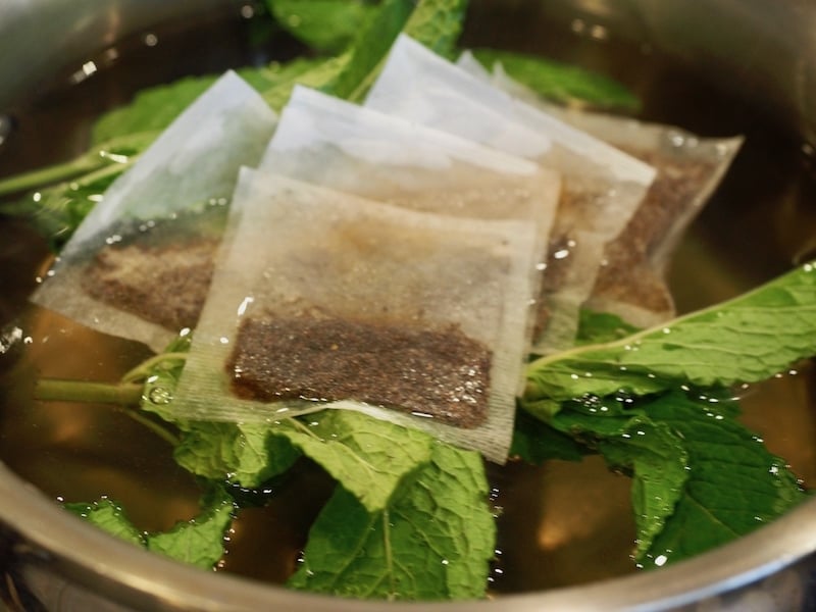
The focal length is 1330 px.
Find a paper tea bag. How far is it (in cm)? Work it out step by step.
Position in the image: (361, 316)
Edges: (205, 304), (523, 328)
Size in the image = √((523 − 205)² + (328 − 304)²) = 319 px
Actual size ≈ 6.0 cm
Distance = focal length × actual size / size in the image = 1330 × 6.0 / 319 = 25.0 cm
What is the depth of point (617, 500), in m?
0.240
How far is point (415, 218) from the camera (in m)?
0.267
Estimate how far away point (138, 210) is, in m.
0.272
